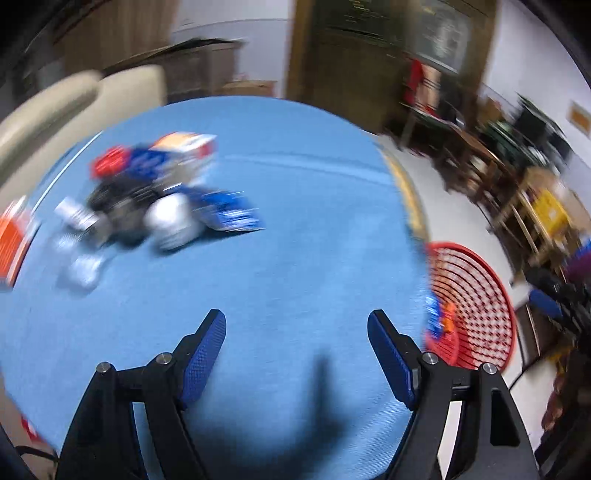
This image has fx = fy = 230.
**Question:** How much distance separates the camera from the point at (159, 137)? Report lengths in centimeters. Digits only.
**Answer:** 37.8

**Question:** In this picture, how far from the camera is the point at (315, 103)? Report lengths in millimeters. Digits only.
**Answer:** 2110

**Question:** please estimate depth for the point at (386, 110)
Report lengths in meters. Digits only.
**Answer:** 1.869

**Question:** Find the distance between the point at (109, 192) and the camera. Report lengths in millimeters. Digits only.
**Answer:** 187

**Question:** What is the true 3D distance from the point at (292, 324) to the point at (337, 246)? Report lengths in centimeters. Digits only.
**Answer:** 9.5

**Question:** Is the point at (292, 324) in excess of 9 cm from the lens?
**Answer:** Yes

